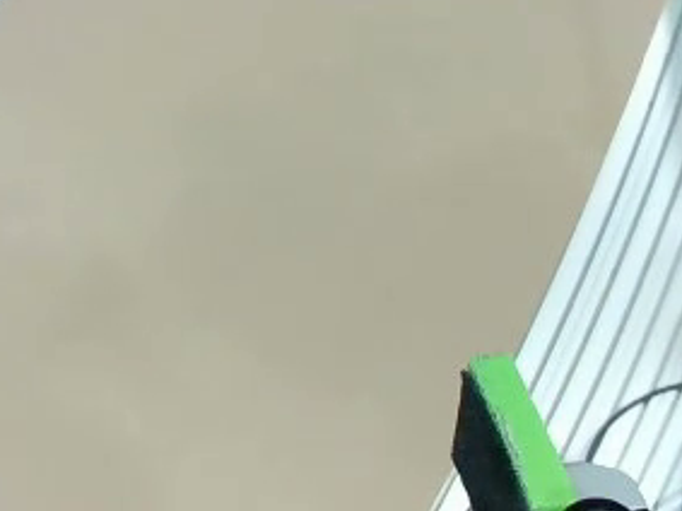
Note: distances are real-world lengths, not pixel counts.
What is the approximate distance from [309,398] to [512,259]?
0.692 ft

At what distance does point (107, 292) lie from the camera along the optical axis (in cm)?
75.3

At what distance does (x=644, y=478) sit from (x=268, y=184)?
491mm

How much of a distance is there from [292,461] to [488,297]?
21.6 centimetres

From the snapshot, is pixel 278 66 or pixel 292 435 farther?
pixel 278 66

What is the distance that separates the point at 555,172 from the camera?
771mm

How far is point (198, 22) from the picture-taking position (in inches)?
31.46

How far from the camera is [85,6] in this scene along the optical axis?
80.4cm

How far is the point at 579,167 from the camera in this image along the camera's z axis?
77.3cm

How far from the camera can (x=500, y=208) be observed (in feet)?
2.512

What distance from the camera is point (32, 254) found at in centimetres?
75.9

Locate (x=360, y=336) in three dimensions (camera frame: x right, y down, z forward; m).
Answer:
(0.017, 0.069, 0.746)

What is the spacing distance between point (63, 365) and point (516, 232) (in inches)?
16.29

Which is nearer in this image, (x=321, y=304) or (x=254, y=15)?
(x=321, y=304)

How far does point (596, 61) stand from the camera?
791 mm

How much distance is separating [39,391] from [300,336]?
235 mm

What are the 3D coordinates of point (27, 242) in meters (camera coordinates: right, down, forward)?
(-0.283, -0.009, 0.761)

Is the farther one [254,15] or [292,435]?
[254,15]

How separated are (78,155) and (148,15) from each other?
153 millimetres

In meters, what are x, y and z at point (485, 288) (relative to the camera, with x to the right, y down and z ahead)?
(0.126, 0.029, 0.753)

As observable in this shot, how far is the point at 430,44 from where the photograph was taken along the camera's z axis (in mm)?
794
